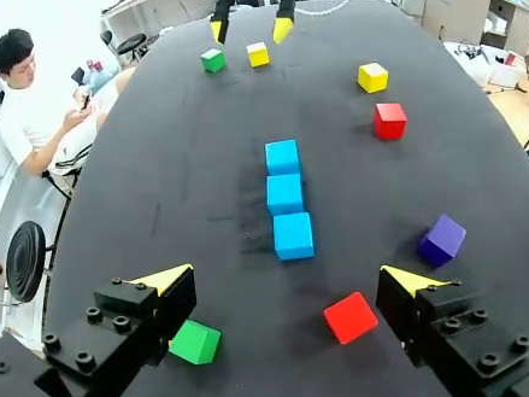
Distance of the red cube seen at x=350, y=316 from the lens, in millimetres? roughly 155 mm
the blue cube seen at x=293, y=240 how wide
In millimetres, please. roughly 30 mm
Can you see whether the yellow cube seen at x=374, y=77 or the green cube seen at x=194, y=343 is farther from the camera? the yellow cube
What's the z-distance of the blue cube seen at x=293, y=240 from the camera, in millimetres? roughly 194 mm
